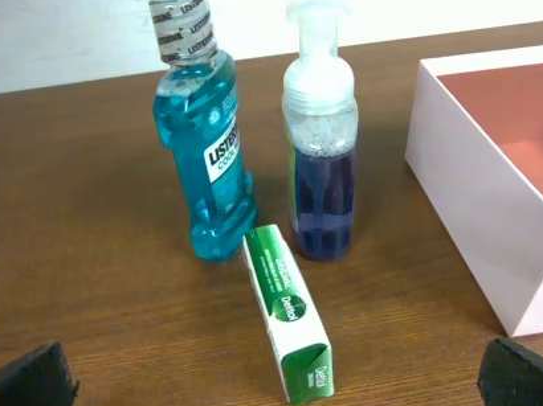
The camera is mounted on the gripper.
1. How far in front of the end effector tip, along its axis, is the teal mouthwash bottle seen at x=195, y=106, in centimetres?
16.7 centimetres
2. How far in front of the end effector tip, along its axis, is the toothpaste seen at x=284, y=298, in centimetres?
10.8 centimetres
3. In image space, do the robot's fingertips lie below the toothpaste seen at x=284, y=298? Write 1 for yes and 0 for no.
1
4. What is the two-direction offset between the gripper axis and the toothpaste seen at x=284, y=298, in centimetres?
right by 0.2 centimetres / down by 6.4 centimetres
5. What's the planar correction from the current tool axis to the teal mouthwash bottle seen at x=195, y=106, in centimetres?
left by 4.7 centimetres / up by 2.1 centimetres
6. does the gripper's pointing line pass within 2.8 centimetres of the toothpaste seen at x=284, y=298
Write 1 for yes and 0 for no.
0
